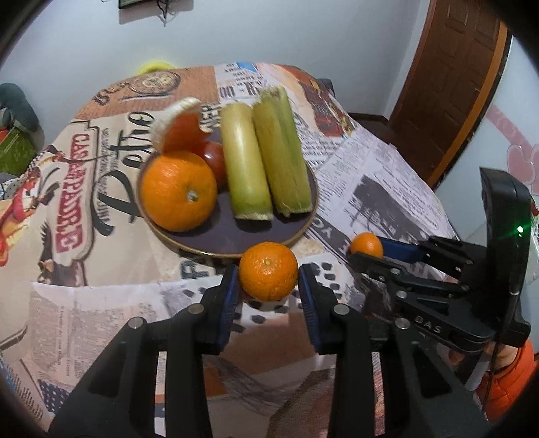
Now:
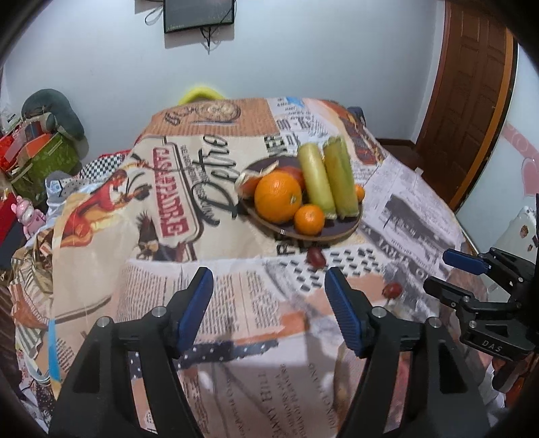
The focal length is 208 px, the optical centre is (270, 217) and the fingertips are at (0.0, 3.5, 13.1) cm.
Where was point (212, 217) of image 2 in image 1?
[106, 223]
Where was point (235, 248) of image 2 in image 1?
[127, 268]
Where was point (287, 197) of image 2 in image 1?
[180, 191]
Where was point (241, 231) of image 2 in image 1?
[137, 242]
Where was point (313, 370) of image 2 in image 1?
out of view
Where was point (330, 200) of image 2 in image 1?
[262, 188]
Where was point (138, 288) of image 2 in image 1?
[40, 319]
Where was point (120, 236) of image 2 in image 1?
[27, 252]
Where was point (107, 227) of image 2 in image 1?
[17, 242]
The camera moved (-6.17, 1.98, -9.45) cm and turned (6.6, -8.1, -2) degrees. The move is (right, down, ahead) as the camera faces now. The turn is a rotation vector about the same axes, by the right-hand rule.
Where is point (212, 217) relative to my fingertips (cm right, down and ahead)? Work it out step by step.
Same point in image 1: (106, 223)
Lens distortion: too large to triangulate
Depth by eye ≈ 27.6 cm
Right of the camera ≈ -7.9 cm
Down from the camera ≈ 0.1 cm
From the fingertips = (right, down, depth) - fingertips = (-7.9, 0.1, 27.6) - (0.0, 3.5, 13.1) = (-7.9, -3.4, 14.5) cm
Between the fingers? no
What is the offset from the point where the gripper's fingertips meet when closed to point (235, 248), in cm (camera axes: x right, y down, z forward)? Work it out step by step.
Same point in image 1: (127, 268)
Lens distortion: too large to triangulate
Depth by eye ≈ 25.0 cm
Right of the camera = (x - centre x) · depth / focal length = (235 - 270) · 25.0 / 208 = -4.2 cm
Down from the camera = (y - centre y) · depth / focal length = (248 - 217) · 25.0 / 208 = 3.7 cm
From the fingertips = (right, down, depth) - fingertips = (-4.2, 3.7, 25.0) - (0.0, 3.5, 13.1) = (-4.2, 0.2, 11.9) cm
Between the fingers? no
